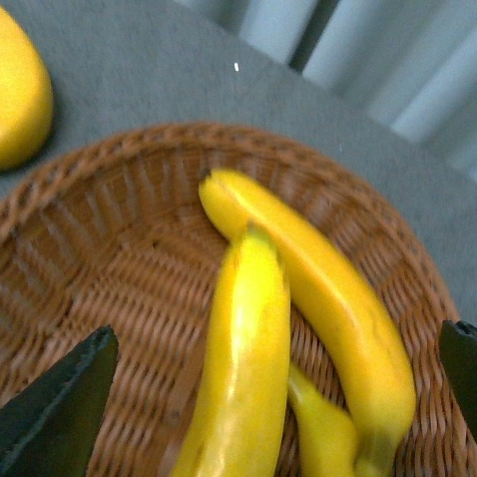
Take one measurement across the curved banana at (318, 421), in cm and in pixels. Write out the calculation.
Actual size ~ 2.8 cm
Endpoints: (297, 425), (349, 416)
Size in the image = sqrt((349 - 297)**2 + (425 - 416)**2) = 53 px
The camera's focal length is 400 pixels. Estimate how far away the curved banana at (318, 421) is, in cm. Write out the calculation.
Distance = focal length * actual size / size in the image = 400 * 2.8 / 53 = 21.1 cm
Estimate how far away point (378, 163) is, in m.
0.393
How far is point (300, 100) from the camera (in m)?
0.406
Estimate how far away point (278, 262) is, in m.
0.185
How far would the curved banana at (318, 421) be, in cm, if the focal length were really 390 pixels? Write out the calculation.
Distance = focal length * actual size / size in the image = 390 * 2.8 / 53 = 20.6 cm
